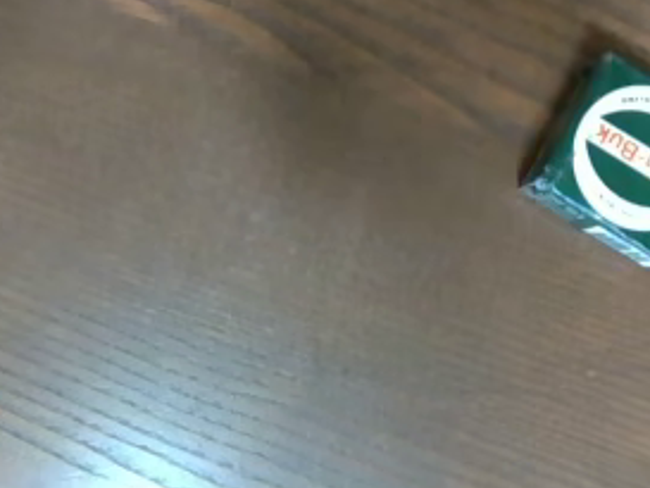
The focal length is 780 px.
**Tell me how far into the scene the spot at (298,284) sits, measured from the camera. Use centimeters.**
31.7 centimetres

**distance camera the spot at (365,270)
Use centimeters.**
31.9 centimetres

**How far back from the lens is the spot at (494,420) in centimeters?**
31.9 centimetres

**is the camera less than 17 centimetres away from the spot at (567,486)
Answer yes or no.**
no

